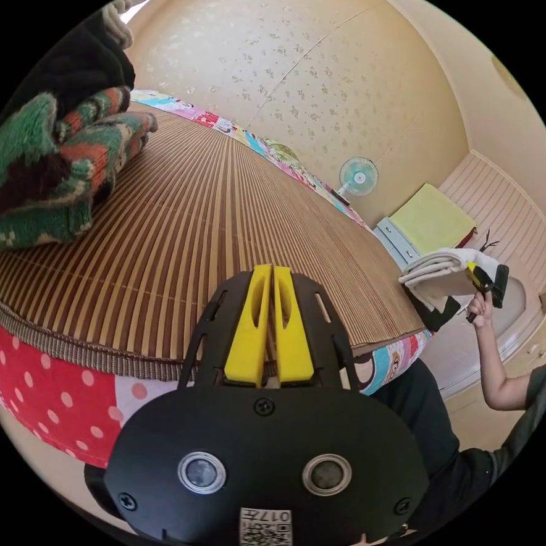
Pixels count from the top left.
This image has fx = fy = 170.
[request] How do the surface at (264, 238) and the surface at (356, 135) compare, which is closer to the camera?
[reply] the surface at (264, 238)
[request] How do the surface at (362, 233) and the surface at (123, 246) compare, which is closer to the camera?
[reply] the surface at (123, 246)
[request] How do the surface at (264, 207) and the surface at (260, 116) compare, which is closer to the camera?
[reply] the surface at (264, 207)
